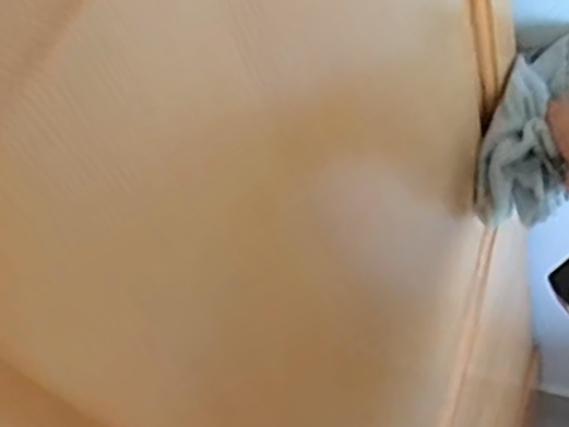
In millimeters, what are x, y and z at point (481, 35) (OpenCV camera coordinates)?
(132, -121, 572)

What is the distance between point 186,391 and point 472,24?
360mm

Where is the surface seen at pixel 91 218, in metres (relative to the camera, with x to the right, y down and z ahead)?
(-0.044, 0.001, 0.228)

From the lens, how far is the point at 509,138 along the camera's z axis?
0.605 metres

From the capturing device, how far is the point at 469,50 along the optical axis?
0.564 metres

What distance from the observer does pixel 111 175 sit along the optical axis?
23.2cm

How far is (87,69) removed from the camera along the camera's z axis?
0.219 metres

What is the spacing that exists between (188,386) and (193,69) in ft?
0.329

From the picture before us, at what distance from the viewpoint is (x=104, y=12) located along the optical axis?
8.64 inches

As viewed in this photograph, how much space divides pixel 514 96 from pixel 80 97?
45.2cm

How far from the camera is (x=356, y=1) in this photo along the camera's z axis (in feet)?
1.158

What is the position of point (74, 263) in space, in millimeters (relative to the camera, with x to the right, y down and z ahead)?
(-47, 12, 226)

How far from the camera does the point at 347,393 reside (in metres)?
0.441

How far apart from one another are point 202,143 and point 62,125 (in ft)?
0.182

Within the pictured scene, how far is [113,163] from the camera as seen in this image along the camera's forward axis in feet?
0.762

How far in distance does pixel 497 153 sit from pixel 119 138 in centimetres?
42.1

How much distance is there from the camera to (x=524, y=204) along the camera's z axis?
1.995ft
